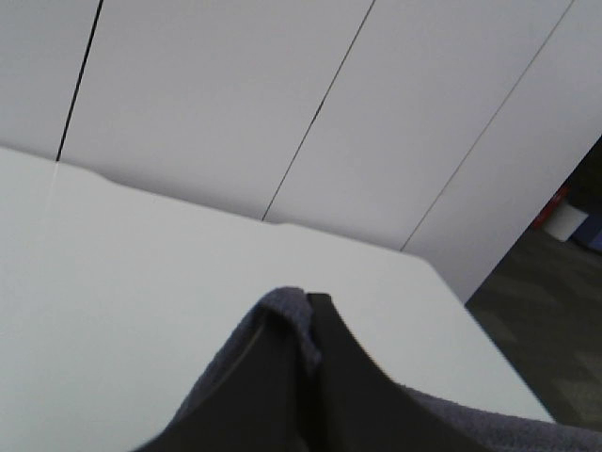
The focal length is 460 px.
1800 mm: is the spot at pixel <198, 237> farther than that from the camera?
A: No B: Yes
A
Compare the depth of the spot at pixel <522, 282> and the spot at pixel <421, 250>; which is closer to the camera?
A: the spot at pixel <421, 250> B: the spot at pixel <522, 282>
A
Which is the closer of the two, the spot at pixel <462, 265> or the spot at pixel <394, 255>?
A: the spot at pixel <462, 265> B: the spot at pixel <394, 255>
B
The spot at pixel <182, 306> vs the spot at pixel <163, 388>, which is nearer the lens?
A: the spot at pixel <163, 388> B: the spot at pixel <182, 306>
A
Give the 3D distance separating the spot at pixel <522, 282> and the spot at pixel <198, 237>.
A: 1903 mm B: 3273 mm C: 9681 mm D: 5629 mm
B
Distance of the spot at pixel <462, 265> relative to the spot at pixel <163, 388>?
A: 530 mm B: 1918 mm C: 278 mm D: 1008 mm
D
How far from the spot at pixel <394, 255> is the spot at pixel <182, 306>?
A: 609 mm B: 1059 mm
A
